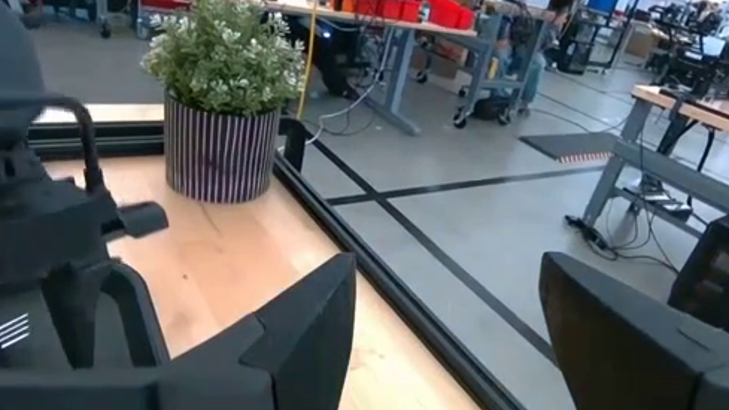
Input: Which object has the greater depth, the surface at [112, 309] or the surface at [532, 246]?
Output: The surface at [532, 246]
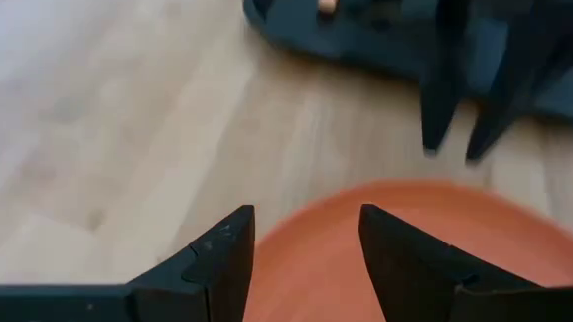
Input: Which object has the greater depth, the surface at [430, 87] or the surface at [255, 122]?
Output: The surface at [255, 122]
